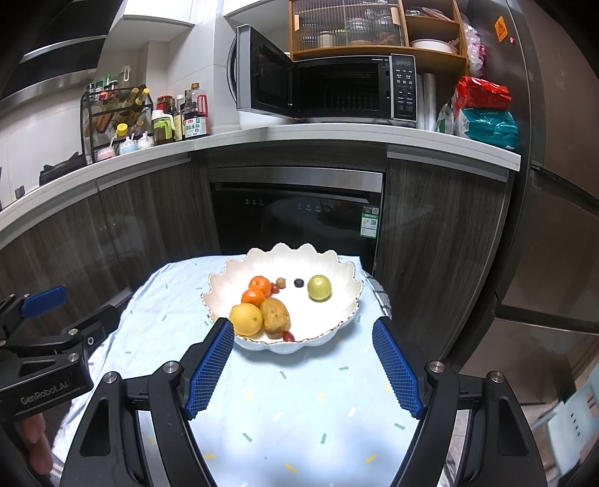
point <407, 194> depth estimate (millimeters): 503
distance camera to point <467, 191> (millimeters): 427
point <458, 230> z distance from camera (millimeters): 479
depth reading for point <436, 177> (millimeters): 450
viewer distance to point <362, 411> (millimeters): 247
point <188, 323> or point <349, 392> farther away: point <188, 323>
